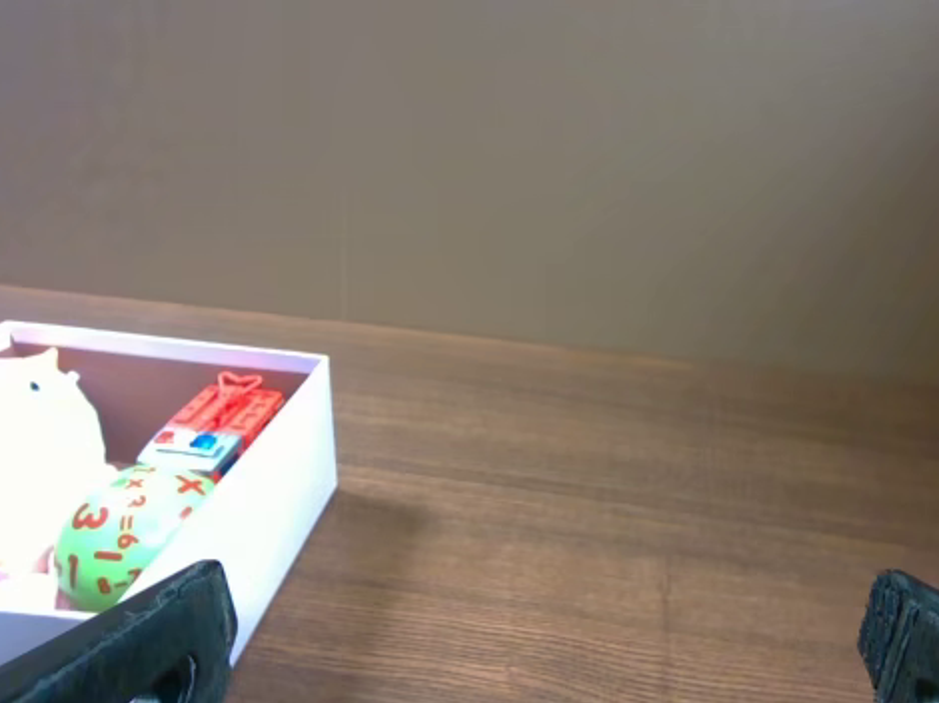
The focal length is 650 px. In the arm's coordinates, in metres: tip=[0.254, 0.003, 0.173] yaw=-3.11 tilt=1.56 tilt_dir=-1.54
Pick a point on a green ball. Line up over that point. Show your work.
Green ball: at (118, 530)
Going straight down, the gripper lands: below the image
Offset right in the image ≈ -0.156 m
Offset up in the image ≈ 0.120 m
Image right, in the arm's axes = (cos(yaw), sin(yaw)) = (cos(-3.11), sin(-3.11)) = (-1.000, -0.032)
Image up, in the arm's axes = (-sin(yaw), cos(yaw)) = (0.032, -1.000)
Move = offset right × image right + offset up × image up = -0.156 × (-1.000, -0.032) + 0.120 × (0.032, -1.000) = (0.160, -0.115) m
New position = tip + move = (0.254, 0.003) + (0.160, -0.115) = (0.414, -0.112) m
Length of the move = √(0.160² + (-0.115)²) = 0.197 m
Lined up before moving (within 0.02 m)? 0.197 ≥ 0.02, so no
